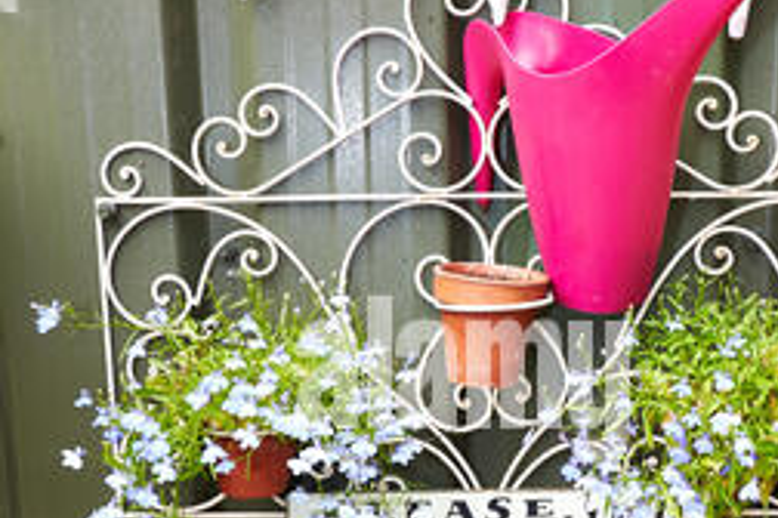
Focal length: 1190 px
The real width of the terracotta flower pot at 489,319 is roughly 94 mm.
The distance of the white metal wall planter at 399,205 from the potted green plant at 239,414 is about 238 mm.
